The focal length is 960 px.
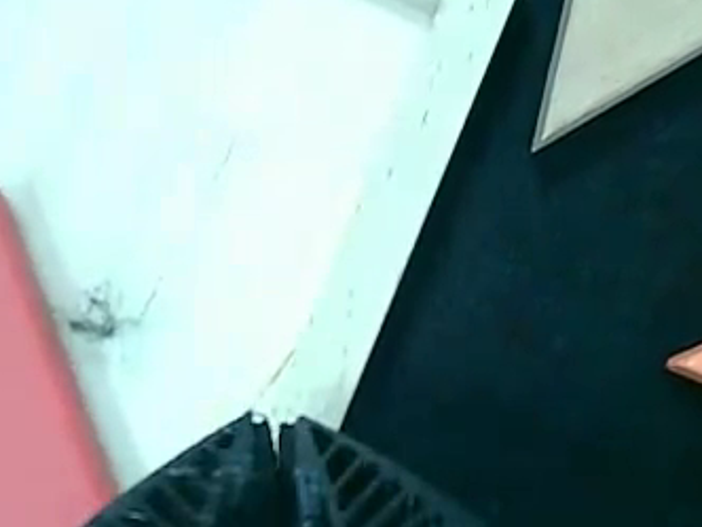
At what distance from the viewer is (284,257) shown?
0.152 meters

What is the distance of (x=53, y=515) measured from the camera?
143 mm

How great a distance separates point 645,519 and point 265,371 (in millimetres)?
64

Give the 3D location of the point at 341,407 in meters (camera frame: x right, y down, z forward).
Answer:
(-0.001, 0.022, 0.147)

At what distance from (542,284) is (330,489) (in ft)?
0.180

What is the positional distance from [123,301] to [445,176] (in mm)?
55

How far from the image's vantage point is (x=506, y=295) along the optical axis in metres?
0.153

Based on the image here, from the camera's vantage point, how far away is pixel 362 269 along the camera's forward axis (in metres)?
0.151

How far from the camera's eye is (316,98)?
0.156 m

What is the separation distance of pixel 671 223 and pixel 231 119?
7.3 centimetres

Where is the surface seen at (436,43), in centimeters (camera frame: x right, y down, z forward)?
(1.4, -3.5, 15.5)

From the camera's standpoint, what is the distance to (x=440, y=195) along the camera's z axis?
0.508 ft

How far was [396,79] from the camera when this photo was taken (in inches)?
6.16

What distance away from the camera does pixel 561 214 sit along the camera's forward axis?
155mm

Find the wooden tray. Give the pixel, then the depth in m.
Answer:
(113, 79), 0.154 m
